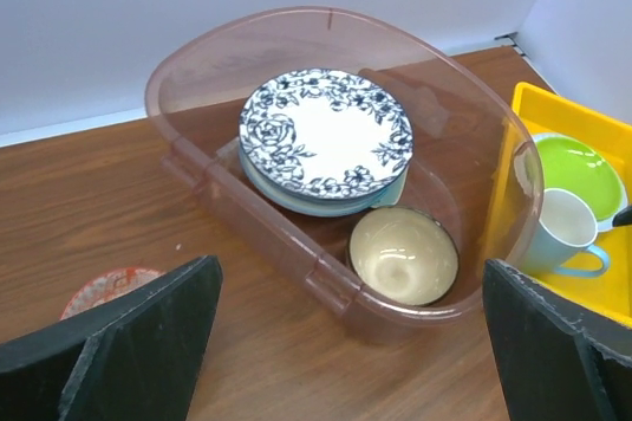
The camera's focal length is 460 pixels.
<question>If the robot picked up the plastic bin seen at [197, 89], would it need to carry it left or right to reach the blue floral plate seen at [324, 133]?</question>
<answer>right</answer>
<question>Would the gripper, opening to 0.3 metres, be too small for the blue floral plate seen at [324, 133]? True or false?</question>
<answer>false</answer>
